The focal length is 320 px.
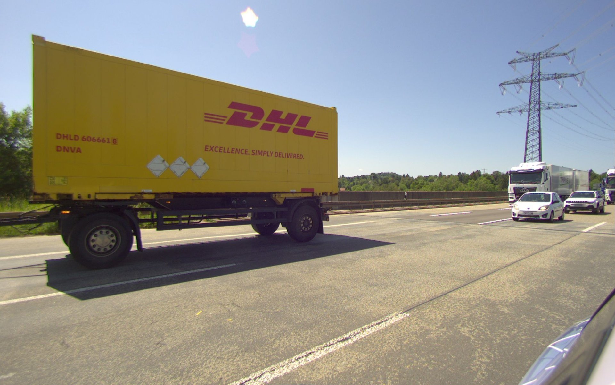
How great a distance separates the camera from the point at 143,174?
6.52 metres

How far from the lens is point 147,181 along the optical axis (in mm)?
6586

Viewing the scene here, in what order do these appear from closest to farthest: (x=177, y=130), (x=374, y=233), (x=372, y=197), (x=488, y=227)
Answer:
(x=177, y=130), (x=374, y=233), (x=488, y=227), (x=372, y=197)

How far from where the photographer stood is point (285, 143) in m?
8.82

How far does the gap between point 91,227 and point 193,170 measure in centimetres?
222

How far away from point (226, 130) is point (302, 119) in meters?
2.45

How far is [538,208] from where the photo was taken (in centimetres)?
1509

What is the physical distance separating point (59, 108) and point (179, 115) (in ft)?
6.88

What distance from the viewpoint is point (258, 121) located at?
27.1 feet

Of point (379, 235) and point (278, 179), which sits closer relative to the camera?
point (278, 179)

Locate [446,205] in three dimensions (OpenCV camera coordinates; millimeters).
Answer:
(13577, 1480, 30100)

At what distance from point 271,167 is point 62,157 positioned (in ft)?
14.6

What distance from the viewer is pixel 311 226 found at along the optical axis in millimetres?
9516

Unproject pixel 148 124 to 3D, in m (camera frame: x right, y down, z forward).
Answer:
(-3.19, -1.27, 6.57)

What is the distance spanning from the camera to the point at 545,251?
770 cm

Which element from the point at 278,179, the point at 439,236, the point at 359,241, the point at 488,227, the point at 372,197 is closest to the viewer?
the point at 278,179

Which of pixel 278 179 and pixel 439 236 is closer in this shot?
pixel 278 179

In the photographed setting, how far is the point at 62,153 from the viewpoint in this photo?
18.6ft

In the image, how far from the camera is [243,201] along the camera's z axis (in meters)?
8.27

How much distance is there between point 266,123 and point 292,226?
9.57ft

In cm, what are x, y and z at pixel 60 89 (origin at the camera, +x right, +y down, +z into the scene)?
(-432, -169, 565)

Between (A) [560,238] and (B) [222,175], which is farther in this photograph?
(A) [560,238]

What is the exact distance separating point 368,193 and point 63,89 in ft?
69.6
